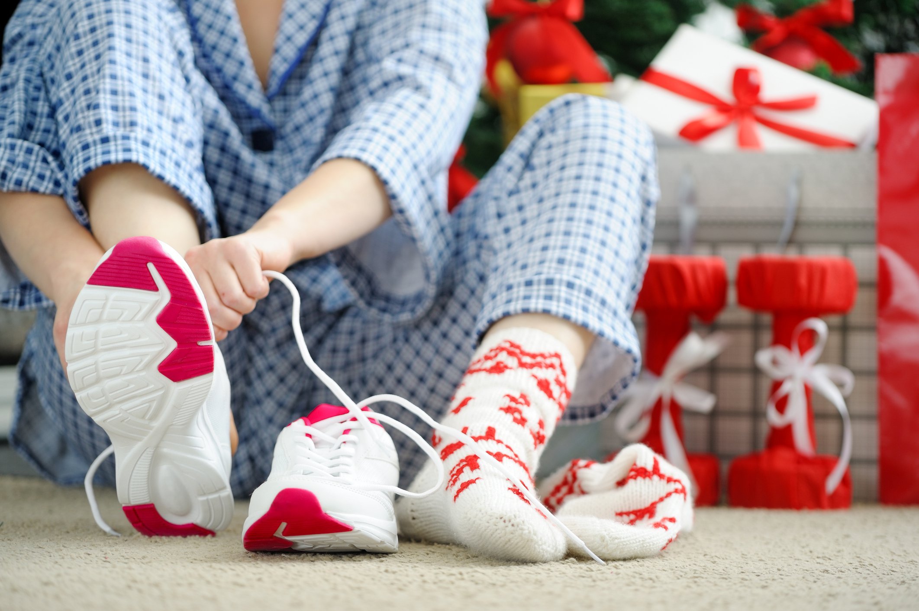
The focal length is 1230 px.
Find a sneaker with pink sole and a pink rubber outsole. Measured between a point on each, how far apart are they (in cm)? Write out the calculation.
Sneaker with pink sole: at (153, 389), depth ≈ 96.8 cm
Pink rubber outsole: at (177, 328), depth ≈ 95.7 cm
Offset in the image plane ≈ 5.2 cm
Depth offset = 96.8 − 95.7 = 1.1 cm
Distance = √(offset in the image plane² + depth offset²) = √(5.2² + 1.1²) = 5.3 cm
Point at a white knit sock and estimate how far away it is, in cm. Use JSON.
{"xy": [512, 436], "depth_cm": 103.1}
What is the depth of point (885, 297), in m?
1.487
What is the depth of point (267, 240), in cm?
105.0
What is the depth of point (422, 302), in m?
1.317
